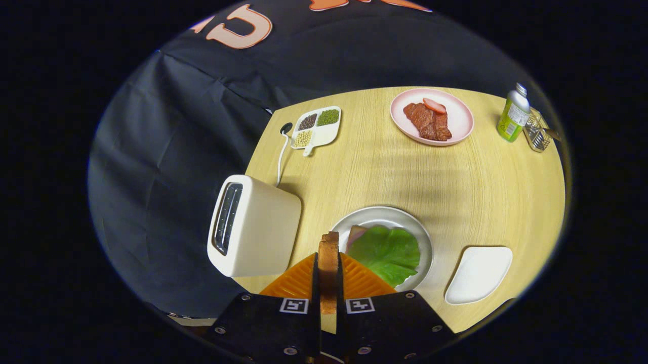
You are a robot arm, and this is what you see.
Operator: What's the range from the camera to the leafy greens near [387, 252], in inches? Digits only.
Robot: 9.8
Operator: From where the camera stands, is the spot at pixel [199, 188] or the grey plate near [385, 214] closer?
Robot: grey plate near [385, 214]
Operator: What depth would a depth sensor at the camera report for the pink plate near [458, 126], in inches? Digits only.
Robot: 10.7
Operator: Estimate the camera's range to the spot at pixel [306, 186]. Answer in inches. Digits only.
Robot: 16.4
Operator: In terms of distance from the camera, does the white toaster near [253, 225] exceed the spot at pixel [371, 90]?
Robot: Nope
